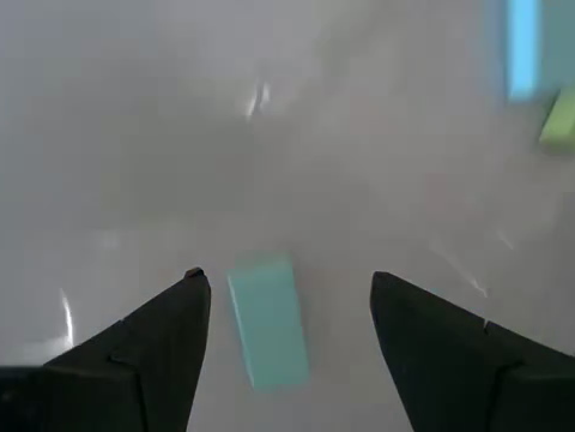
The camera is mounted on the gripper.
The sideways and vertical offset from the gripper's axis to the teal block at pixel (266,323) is 0.6 centimeters to the left and 5.9 centimeters down.
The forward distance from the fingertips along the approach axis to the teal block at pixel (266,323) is 6.7 centimeters.
